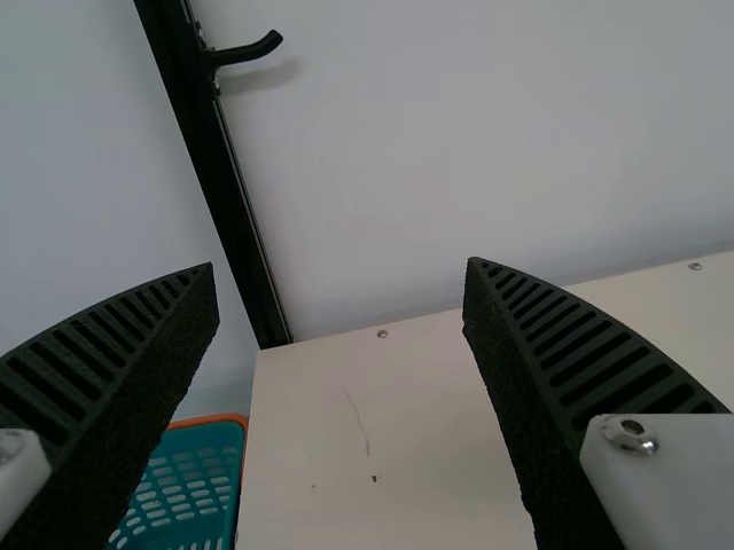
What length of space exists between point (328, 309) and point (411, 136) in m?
0.26

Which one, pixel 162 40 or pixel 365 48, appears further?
pixel 365 48

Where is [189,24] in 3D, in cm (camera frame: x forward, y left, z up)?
(41.4, 16.6, 22.8)

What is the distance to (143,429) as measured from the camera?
0.306 ft

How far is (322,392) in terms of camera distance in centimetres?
51.5

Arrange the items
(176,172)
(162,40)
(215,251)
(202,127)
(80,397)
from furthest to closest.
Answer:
(215,251) > (176,172) > (202,127) > (162,40) > (80,397)

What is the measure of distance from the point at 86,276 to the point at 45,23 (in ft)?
0.94

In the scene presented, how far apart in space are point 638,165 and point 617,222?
82mm

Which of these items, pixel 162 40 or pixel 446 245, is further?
pixel 446 245

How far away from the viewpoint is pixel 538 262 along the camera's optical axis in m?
0.64

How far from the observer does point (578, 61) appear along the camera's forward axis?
1.669 feet

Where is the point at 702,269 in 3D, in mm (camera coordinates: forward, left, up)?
(595, -450, -3)

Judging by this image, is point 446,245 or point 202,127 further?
point 446,245

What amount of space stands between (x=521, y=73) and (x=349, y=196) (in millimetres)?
244

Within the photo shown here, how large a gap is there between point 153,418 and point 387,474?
36.8 cm

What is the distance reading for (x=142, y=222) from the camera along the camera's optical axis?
0.54 meters

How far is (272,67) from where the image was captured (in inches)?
18.64

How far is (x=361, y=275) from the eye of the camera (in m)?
0.61

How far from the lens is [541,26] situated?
0.49 m

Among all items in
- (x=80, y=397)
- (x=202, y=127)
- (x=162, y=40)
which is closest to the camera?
(x=80, y=397)

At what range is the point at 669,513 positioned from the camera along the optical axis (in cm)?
5.7

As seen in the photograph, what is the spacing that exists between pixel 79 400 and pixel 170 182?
1.601ft

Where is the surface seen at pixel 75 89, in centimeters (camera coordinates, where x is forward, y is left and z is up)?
(45.8, 30.2, 18.4)
